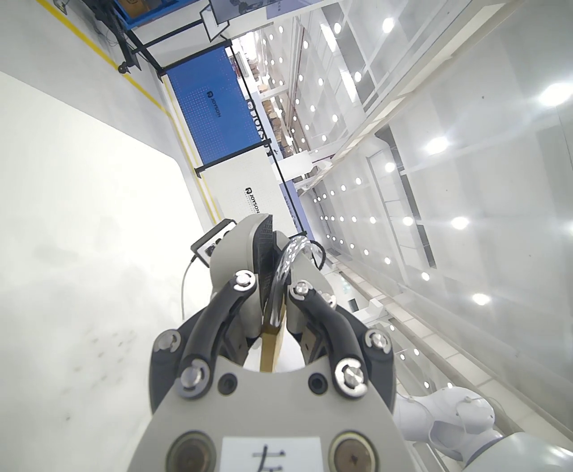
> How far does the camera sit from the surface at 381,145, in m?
6.106 meters
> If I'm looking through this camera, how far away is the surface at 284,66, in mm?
6913 millimeters
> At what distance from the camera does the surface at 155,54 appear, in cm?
265.5 centimeters
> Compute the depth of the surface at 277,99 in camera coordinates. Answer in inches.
286.8 inches
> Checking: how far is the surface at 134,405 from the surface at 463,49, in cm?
679.8 centimeters
